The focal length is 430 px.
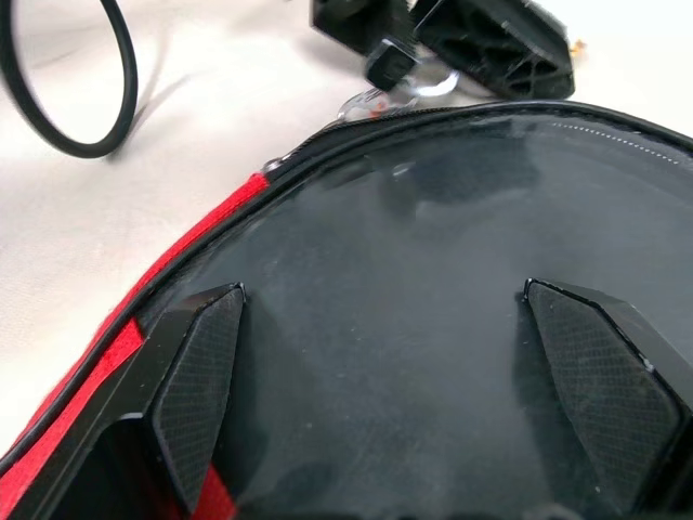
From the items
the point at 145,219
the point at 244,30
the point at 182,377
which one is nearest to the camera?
the point at 182,377

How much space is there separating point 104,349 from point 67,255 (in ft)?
0.169

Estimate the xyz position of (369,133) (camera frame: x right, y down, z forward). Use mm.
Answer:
(8, -36, 122)

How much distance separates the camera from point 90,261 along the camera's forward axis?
0.123 metres

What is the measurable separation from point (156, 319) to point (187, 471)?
4.0 centimetres

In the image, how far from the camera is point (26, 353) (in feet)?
0.351

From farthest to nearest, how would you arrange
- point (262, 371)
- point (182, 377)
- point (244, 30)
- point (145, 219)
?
point (244, 30) → point (145, 219) → point (262, 371) → point (182, 377)

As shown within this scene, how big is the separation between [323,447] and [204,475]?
0.025 metres

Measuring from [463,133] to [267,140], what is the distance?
0.065 m

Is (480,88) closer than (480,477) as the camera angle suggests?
No

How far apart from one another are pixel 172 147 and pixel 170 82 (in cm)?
3.7

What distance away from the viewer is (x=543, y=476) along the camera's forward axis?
84 mm

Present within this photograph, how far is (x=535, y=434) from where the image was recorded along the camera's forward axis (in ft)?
0.289

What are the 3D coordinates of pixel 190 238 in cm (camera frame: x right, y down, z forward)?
(-3.8, -0.5, 10.7)

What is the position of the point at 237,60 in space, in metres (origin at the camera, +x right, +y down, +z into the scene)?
(-0.042, -0.081, 0.172)

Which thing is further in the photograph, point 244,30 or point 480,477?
point 244,30

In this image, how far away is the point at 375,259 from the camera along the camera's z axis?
0.359 ft

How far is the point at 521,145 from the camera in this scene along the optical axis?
127 millimetres

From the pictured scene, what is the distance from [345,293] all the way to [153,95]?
0.385 ft

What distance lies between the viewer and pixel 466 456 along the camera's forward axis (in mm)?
87

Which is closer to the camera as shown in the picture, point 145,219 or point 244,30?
point 145,219

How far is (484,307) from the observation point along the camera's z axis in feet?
0.339

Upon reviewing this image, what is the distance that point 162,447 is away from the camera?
0.061m
